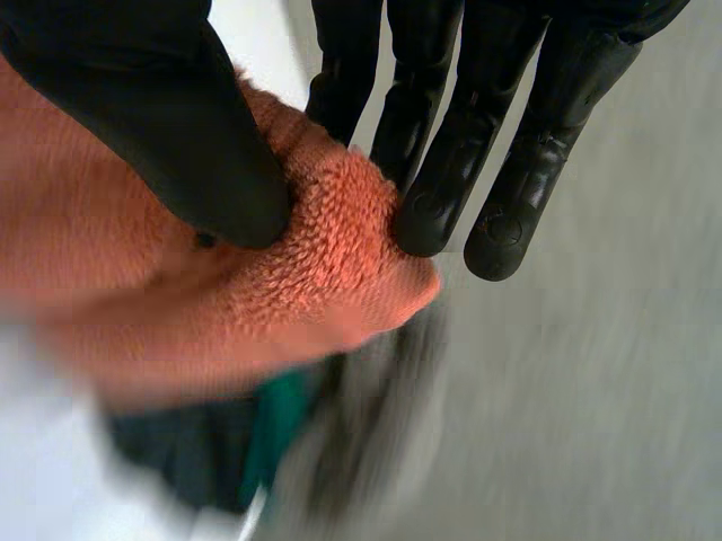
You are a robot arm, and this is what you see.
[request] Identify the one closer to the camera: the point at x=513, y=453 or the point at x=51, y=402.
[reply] the point at x=51, y=402
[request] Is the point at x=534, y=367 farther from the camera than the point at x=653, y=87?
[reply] yes
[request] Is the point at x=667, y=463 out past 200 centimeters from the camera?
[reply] no
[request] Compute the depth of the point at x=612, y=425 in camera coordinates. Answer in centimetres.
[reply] 66.4 centimeters
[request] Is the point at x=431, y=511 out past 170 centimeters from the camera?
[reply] no
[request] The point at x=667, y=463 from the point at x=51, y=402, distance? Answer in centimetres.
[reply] 78.8 centimeters
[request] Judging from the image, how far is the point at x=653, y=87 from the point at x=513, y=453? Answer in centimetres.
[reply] 57.1 centimeters
